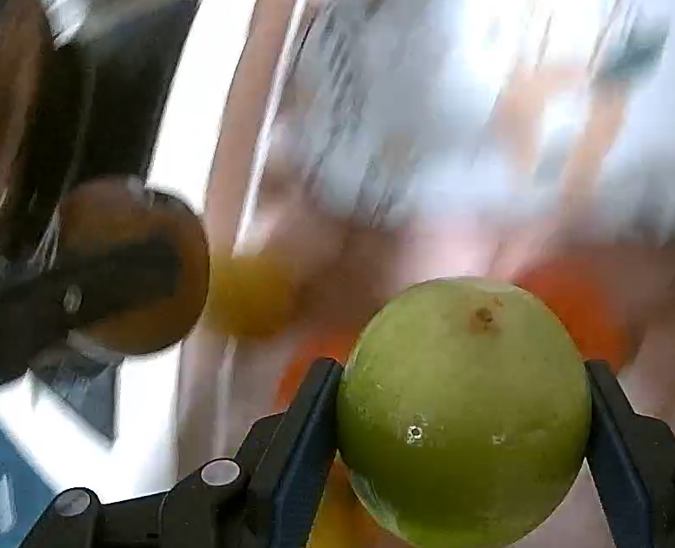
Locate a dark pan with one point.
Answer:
(3,132)

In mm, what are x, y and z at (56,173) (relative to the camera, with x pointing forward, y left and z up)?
(386, 235, 75)

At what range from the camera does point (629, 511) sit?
6.7cm

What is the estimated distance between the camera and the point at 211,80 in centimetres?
37.7

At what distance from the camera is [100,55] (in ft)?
1.691

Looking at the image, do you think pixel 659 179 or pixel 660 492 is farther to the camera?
pixel 659 179

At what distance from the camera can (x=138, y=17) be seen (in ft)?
1.567

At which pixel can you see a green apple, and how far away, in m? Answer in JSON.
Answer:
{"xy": [463, 415], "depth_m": 0.085}

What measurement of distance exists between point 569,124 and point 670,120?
0.045m

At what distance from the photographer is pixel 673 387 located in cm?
17.7

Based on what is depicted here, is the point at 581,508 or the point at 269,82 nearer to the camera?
the point at 581,508

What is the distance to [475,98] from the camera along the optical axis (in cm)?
23.7

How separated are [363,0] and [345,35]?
0.076 ft

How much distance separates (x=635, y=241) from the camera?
19.3 cm

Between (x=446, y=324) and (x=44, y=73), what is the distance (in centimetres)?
39.9

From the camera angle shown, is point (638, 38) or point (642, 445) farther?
point (638, 38)

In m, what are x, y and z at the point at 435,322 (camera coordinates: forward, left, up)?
(0.095, -0.018, -0.009)

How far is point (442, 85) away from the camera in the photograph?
0.248m

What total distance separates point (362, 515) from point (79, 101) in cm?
37.9
